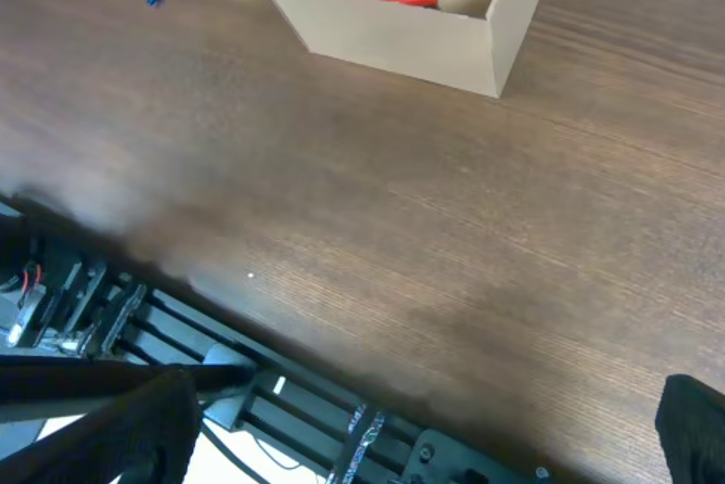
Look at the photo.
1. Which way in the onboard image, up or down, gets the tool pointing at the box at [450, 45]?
Up.
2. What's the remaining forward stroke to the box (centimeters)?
31.2 cm.
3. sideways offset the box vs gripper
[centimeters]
Right by 1.3 cm.
